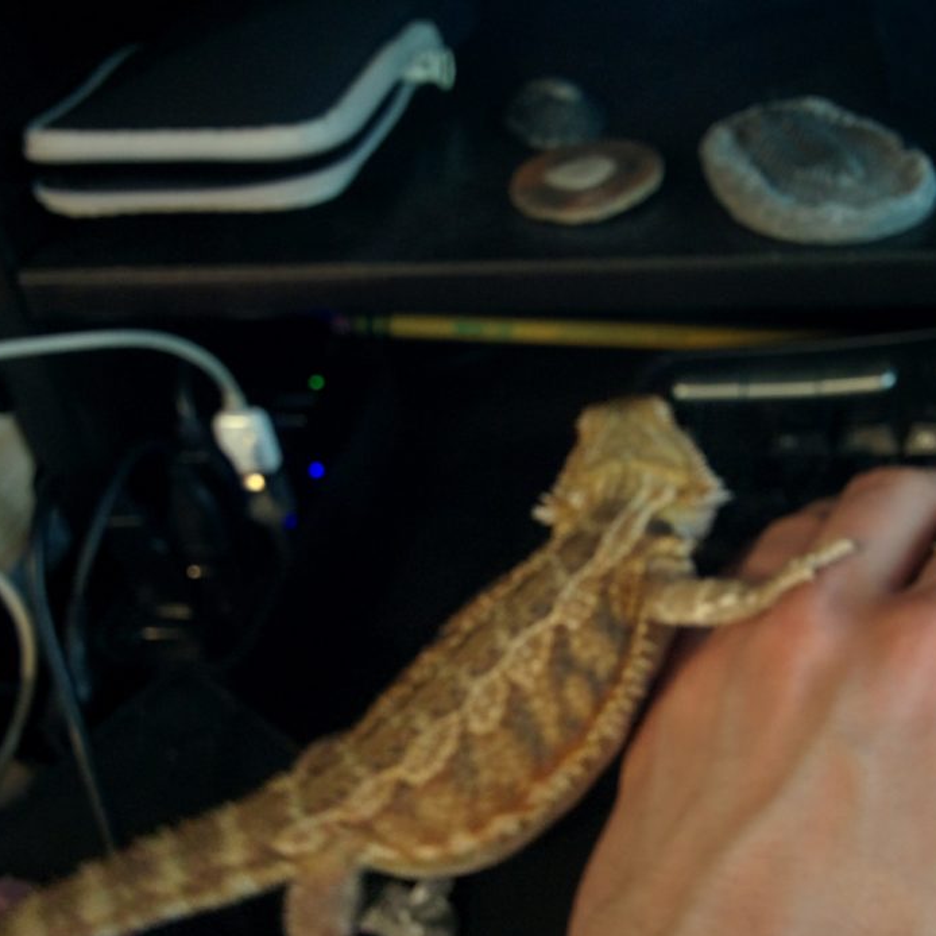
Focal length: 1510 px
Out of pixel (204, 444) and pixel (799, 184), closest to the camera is pixel (799, 184).
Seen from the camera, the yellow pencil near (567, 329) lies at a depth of 465 millimetres.
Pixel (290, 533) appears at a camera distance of 430 millimetres.
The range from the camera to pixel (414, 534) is 453 millimetres.
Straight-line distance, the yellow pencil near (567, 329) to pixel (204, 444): 116 millimetres.
